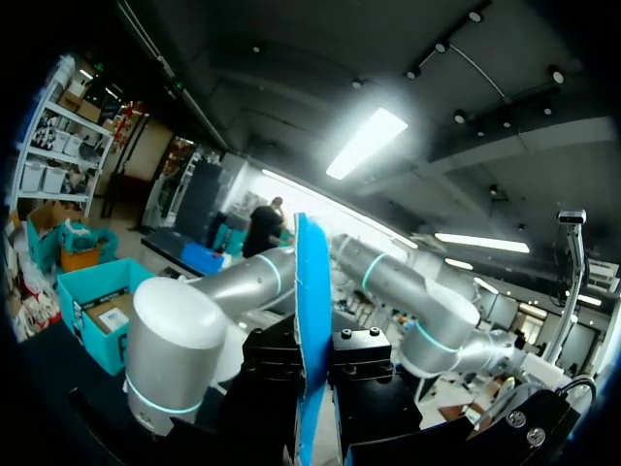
The point at (325, 141) has a depth from the camera of 3.51 meters.
Of the point at (272, 193) and the point at (219, 89), the one farther from the camera is the point at (272, 193).
Of the point at (273, 84) and the point at (177, 147), the camera is closer to the point at (273, 84).
From the lens, the point at (447, 150) is about 1.97 meters away.
The point at (272, 193) and the point at (447, 150) are 4.07 meters apart.
From the lens, the point at (249, 146) is about 4.80 meters away.
The vector from the point at (249, 146) to the point at (177, 147) has a length of 1.94 meters.
